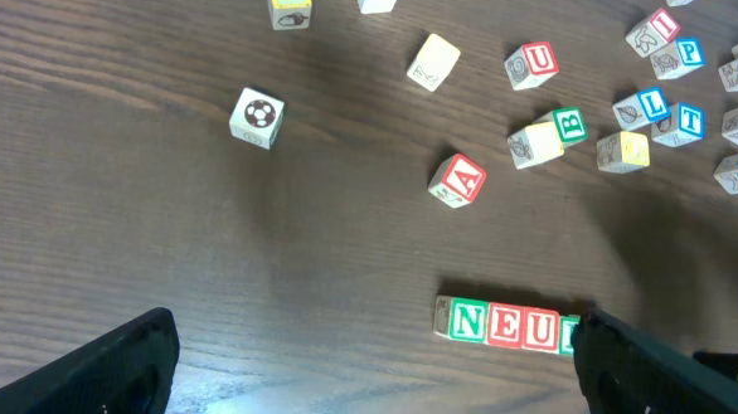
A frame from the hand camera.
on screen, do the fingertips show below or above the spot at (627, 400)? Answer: above
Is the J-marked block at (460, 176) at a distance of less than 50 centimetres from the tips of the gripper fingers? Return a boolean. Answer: true
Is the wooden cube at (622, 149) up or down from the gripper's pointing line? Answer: down
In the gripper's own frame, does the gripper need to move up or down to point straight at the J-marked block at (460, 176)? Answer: down
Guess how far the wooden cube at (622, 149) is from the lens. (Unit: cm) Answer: 36.1 centimetres
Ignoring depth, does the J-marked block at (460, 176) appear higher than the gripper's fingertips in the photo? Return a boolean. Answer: true
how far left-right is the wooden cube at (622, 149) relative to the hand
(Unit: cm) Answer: right 22.3 centimetres
